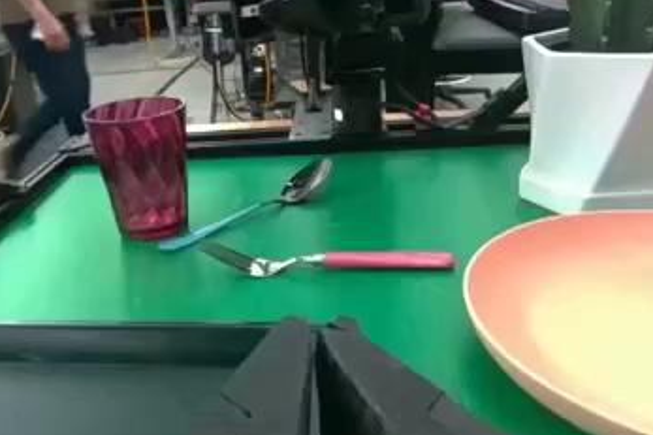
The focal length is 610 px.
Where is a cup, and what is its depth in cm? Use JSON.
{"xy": [134, 127], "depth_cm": 45.7}
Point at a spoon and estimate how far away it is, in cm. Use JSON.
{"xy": [302, 193], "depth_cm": 56.4}
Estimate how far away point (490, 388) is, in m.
0.322
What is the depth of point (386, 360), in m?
0.085
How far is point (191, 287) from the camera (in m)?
0.443
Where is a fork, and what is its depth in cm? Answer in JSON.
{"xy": [360, 258], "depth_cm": 44.5}
